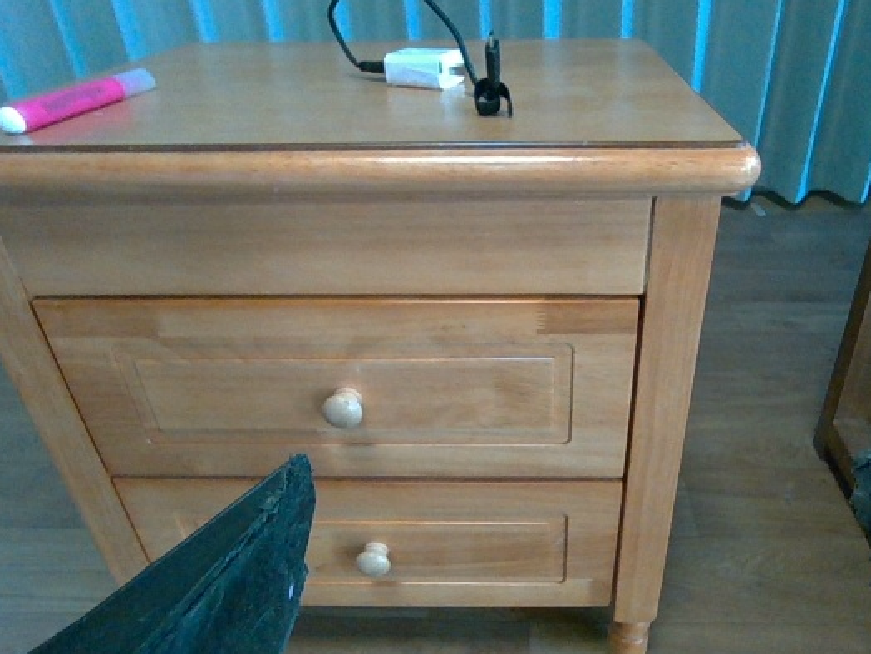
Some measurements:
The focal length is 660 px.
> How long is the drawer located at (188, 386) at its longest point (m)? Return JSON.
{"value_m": 0.367}
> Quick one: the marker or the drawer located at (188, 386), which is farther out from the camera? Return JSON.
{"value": "drawer"}
